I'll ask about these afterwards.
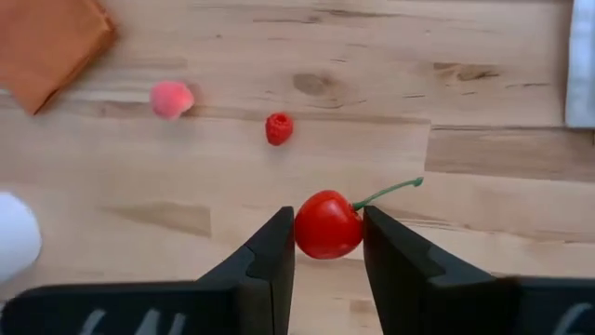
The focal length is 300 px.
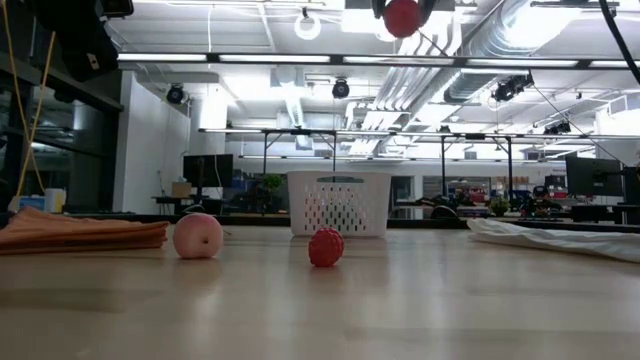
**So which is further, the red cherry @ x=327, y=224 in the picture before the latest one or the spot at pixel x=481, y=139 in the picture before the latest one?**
the spot at pixel x=481, y=139 in the picture before the latest one

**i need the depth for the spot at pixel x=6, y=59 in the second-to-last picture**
26.5 cm

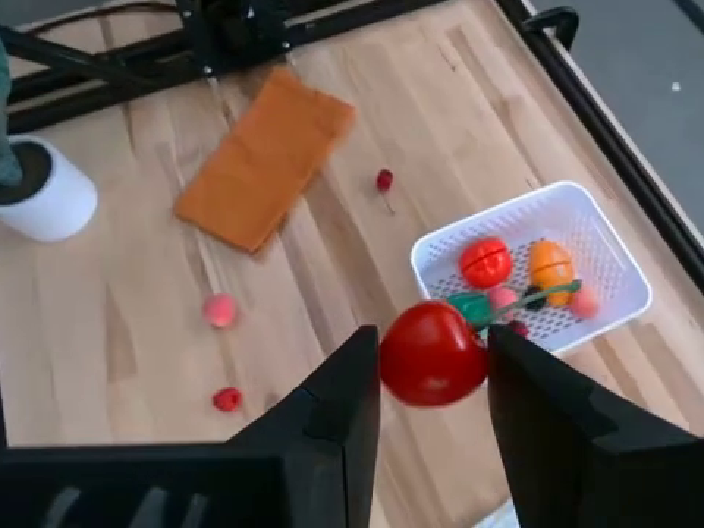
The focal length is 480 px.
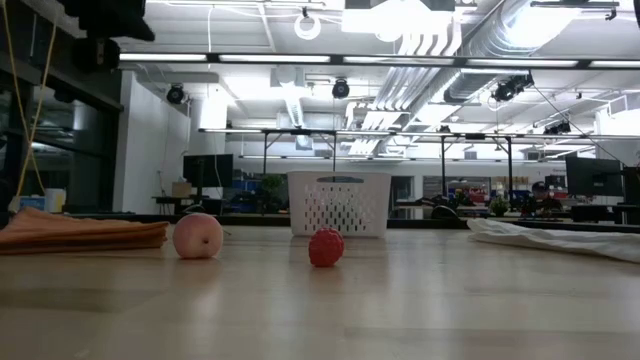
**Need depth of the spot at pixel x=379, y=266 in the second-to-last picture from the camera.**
53.1 cm

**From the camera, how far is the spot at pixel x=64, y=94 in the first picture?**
27.4 cm

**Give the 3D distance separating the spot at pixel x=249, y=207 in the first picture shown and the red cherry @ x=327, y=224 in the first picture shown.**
19.9 cm

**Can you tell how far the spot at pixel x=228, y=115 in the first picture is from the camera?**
26.3 cm

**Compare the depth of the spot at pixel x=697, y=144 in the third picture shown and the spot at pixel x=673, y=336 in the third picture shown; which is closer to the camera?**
the spot at pixel x=673, y=336 in the third picture shown

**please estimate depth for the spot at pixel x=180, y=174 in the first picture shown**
28.1 cm

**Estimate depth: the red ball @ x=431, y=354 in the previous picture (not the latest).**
9.6 cm

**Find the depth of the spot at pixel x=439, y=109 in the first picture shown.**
24.4 cm

